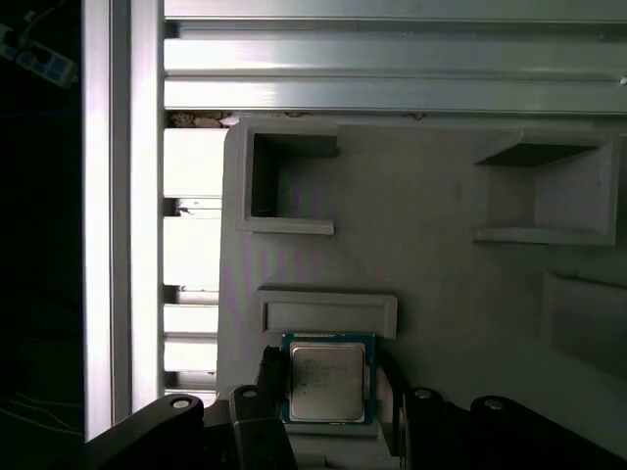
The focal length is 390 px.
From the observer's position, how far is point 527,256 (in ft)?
0.546

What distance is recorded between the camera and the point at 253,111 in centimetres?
17.6

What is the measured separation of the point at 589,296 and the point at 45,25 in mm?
1303

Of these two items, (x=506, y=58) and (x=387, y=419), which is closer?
(x=387, y=419)

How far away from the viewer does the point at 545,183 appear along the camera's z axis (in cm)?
15.8

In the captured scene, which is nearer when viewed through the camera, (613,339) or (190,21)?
(613,339)

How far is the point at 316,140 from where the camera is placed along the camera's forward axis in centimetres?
13.9

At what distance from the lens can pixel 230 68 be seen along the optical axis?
0.570 ft

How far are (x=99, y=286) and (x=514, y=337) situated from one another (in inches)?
7.39

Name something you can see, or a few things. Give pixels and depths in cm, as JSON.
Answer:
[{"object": "pale silver square cpu", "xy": [325, 383], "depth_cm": 15.3}]

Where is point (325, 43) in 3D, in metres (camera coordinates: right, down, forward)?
(0.006, -0.089, 0.172)

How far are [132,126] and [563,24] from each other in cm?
19.8

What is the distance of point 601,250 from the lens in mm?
166

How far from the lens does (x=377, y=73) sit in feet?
0.566

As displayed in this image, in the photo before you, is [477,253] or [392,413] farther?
[477,253]

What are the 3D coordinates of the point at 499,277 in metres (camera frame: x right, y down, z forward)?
(0.081, 0.015, 0.167)

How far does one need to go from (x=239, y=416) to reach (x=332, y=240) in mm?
88

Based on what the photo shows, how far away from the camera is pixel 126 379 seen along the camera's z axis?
0.592 feet
